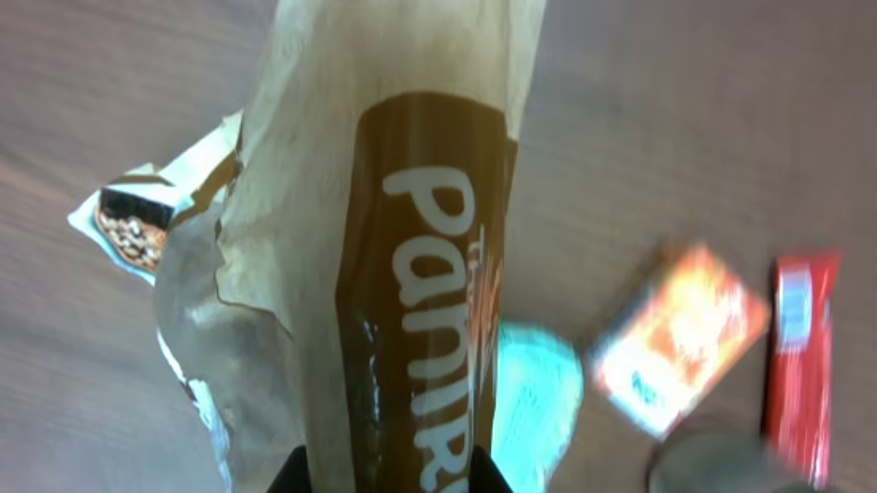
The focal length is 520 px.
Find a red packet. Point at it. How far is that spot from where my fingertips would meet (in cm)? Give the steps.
Where the fingertips would meet: at (396, 475), depth ≈ 9.5 cm
Red packet: at (804, 278), depth ≈ 25.6 cm
Forward = object depth − fingertip depth = 25.6 − 9.5 = 16.1 cm
Right of the fingertips ≈ 20.4 cm
Down from the fingertips ≈ -3.8 cm
Total distance = √(forward² + right² + down²) = √(16.1² + 20.4² + (-3.8)²) = 26.3 cm
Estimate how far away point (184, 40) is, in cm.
21.0
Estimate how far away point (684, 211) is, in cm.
24.7
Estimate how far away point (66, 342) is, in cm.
23.6
